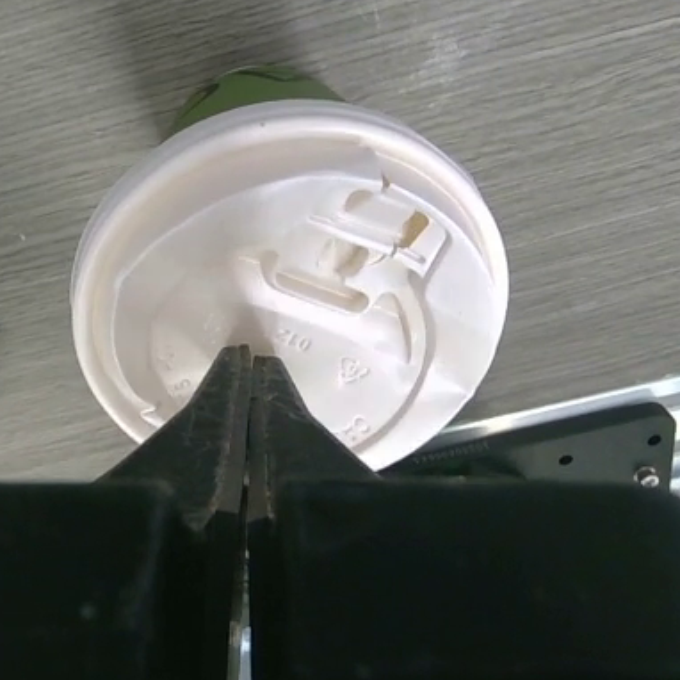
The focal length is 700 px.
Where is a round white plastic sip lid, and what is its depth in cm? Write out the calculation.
Location: (305, 232)
Edges: (79, 253), (507, 302)
Apparent span = sqrt((507 - 79)^2 + (302 - 253)^2) = 431 px
True span: about 8.2 cm
Depth = focal length * true span / apparent span = 700 * 8.2 / 431 = 13.3 cm
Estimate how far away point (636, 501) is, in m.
0.034
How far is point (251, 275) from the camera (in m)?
0.129
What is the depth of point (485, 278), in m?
0.129
